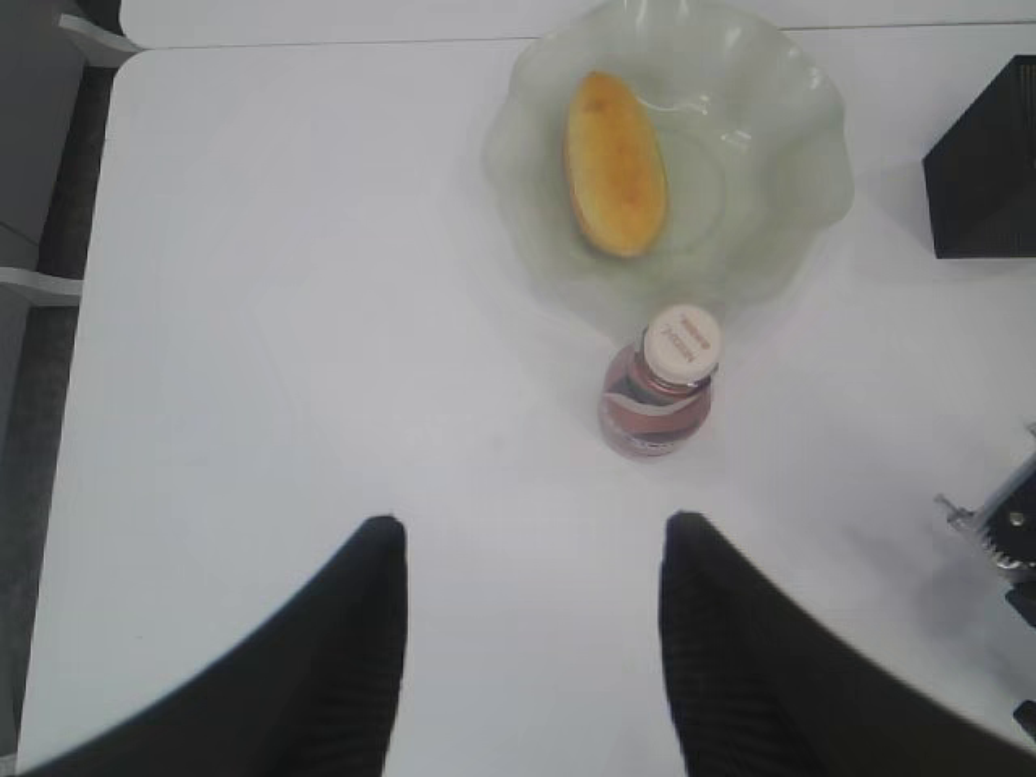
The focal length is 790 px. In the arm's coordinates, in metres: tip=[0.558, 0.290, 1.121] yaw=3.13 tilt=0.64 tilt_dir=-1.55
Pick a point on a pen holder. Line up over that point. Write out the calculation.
Pen holder: pixel (980, 170)
Going straight down, the gripper lands at: (538, 582)
Gap right in the image ~ 0.251 m
Gap up in the image ~ 0.229 m
Image right, in the arm's axes = (cos(yaw), sin(yaw)) = (cos(3.13), sin(3.13)) = (-1.000, 0.012)
Image up, in the arm's axes = (-sin(yaw), cos(yaw)) = (-0.012, -1.000)
Move = gap right * image right + gap up * image up = 0.251 * (-1.000, 0.012) + 0.229 * (-0.012, -1.000) = (-0.254, -0.226) m
Goal = tip + move = (0.558, 0.290) + (-0.254, -0.226) = (0.304, 0.064) m
Length of the move = sqrt((-0.254)**2 + (-0.226)**2) = 0.340 m
Lined up already (within 0.02 m)? 0.340 >= 0.02, so no
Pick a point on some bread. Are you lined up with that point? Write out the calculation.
Bread: pixel (612, 161)
Going straight down, the gripper lands at: (538, 582)
Gap right in the image ~ 0.043 m
Gap up in the image ~ 0.239 m
Image right, in the arm's axes = (cos(yaw), sin(yaw)) = (cos(3.13), sin(3.13)) = (-1.000, 0.012)
Image up, in the arm's axes = (-sin(yaw), cos(yaw)) = (-0.012, -1.000)
Move = gap right * image right + gap up * image up = 0.043 * (-1.000, 0.012) + 0.239 * (-0.012, -1.000) = (-0.046, -0.238) m
Goal = tip + move = (0.558, 0.290) + (-0.046, -0.238) = (0.512, 0.052) m
Length of the move = sqrt((-0.046)**2 + (-0.238)**2) = 0.242 m
Lined up (within 0.02 m)? 0.242 >= 0.02, so no
